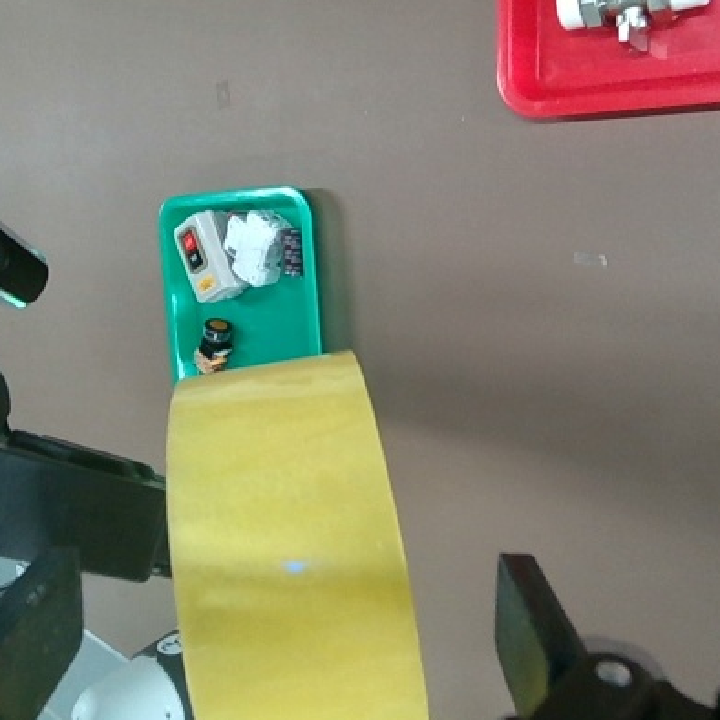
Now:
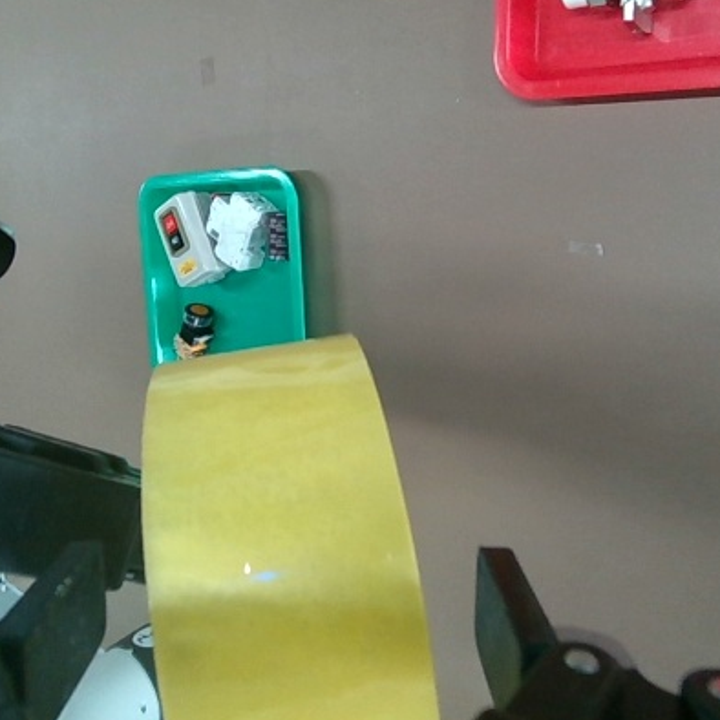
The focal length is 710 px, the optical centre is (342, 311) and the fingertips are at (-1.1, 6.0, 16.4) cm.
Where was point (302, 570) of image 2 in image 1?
[304, 556]
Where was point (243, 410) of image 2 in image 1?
[255, 419]
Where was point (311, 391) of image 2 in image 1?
[313, 403]
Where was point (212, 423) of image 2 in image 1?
[228, 430]
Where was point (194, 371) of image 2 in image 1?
[212, 385]
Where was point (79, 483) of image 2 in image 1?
[111, 486]
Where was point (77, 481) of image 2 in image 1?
[109, 484]
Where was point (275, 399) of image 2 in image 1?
[281, 409]
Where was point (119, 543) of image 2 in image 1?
[146, 540]
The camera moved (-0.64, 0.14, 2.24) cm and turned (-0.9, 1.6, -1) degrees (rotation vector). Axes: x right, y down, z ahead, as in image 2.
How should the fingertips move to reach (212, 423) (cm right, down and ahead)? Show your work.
Match in image 1: (228, 430)
Lens distortion: small
Corrected for the turn = (228, 430) rotated by (0.9, -1.6, 1) degrees = (206, 417)
Disparity in x = 206 - 212 = -6 px, too small to triangulate
Depth by eye ≈ 14.7 cm
Right of the camera = (x - centre x) · depth / focal length = (212 - 342) · 14.7 / 710 = -2.7 cm
Down from the camera = (y - centre y) · depth / focal length = (423 - 311) · 14.7 / 710 = 2.3 cm
From the fingertips = (right, down, depth) - fingertips = (-2.7, 2.3, 14.7) - (-1.1, 6.0, 16.4) = (-1.6, -3.7, -1.7) cm
Would the fingertips close on that exact spot? no
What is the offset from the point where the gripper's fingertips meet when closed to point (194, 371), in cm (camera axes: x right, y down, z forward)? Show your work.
Match in image 1: (212, 385)
Lens distortion: small
Corrected for the turn = (212, 385) rotated by (0.9, -1.6, 1) degrees = (190, 372)
Disparity in x = 190 - 194 = -4 px, too small to triangulate
Depth by eye ≈ 16.3 cm
Right of the camera = (x - centre x) · depth / focal length = (194 - 342) · 16.3 / 710 = -3.4 cm
Down from the camera = (y - centre y) · depth / focal length = (371 - 311) · 16.3 / 710 = 1.4 cm
From the fingertips = (right, down, depth) - fingertips = (-3.4, 1.4, 16.3) - (-1.1, 6.0, 16.4) = (-2.3, -4.6, -0.1) cm
Would the fingertips close on that exact spot? no
